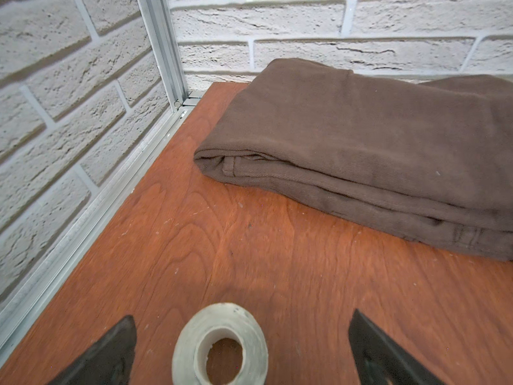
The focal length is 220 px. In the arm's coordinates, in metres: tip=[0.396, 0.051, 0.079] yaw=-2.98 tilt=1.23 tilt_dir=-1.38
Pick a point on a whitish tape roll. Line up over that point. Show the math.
Whitish tape roll: at (220, 343)
Spot straight below the gripper: (248, 346)
Offset right in the picture ≈ -0.021 m
Offset up in the picture ≈ 0.007 m
Picture right, in the arm's axes = (cos(yaw), sin(yaw)) = (cos(-2.98), sin(-2.98)) = (-0.987, -0.161)
Picture up, in the arm's axes = (-sin(yaw), cos(yaw)) = (0.161, -0.987)
Move = offset right × picture right + offset up × picture up = -0.021 × (-0.987, -0.161) + 0.007 × (0.161, -0.987) = (0.022, -0.004) m
Goal = tip + move = (0.396, 0.051) + (0.022, -0.004) = (0.418, 0.047) m
Length of the move = √(0.022² + (-0.004)²) = 0.022 m
Lined up before the move (within 0.02 m)? 0.022 ≥ 0.02, so no
